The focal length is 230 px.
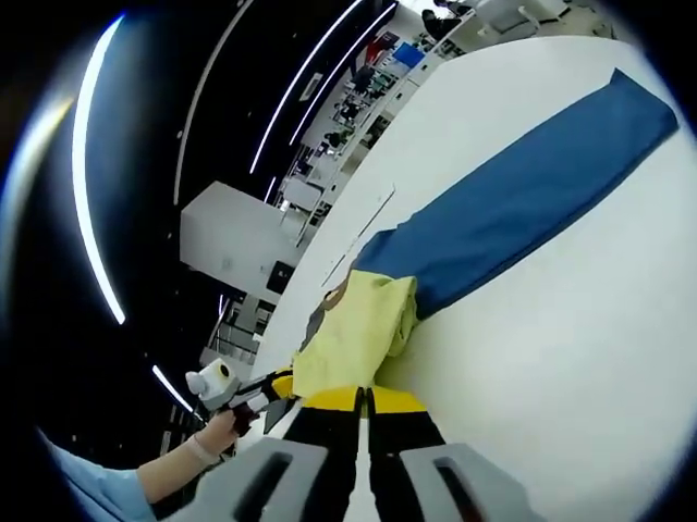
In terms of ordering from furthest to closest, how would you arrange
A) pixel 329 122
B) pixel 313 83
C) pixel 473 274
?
pixel 329 122, pixel 313 83, pixel 473 274

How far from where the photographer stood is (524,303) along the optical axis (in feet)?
0.352

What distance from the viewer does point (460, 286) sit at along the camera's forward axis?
16.0cm

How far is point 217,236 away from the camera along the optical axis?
8.365 feet

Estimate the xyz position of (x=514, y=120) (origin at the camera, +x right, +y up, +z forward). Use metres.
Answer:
(0.159, 0.162, 0.155)

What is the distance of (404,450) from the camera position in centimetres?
5.7

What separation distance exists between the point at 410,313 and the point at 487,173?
0.493ft

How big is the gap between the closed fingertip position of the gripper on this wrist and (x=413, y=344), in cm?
6.4

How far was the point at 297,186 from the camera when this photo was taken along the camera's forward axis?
2.210 meters

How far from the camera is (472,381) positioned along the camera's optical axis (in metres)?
0.117

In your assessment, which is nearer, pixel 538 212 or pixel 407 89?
pixel 538 212

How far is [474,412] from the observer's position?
103 mm

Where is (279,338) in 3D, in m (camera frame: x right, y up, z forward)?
(-0.317, -0.243, 0.839)

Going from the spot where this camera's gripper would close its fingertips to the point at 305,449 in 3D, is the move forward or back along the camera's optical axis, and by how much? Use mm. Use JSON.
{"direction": "back", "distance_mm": 74}

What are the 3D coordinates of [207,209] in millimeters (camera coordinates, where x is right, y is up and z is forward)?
(-2062, 914, 2506)

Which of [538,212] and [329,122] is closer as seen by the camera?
[538,212]

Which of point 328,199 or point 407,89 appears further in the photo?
point 328,199

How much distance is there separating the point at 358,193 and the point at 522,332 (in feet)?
2.046

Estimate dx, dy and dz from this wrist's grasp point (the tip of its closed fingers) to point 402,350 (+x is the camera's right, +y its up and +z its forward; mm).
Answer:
(25, -8, 60)

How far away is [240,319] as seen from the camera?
497.4 centimetres

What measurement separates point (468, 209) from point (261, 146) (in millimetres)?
5003

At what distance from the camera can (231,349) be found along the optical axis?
5.013m

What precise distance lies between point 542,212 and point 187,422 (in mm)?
6687

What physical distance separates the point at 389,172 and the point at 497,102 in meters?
0.296

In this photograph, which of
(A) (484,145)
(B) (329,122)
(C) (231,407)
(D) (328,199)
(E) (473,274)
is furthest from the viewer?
(B) (329,122)

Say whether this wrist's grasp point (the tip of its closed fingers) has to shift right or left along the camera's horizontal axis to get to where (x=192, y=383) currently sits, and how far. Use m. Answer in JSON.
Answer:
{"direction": "left", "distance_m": 0.269}

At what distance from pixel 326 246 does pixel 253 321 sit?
16.587ft
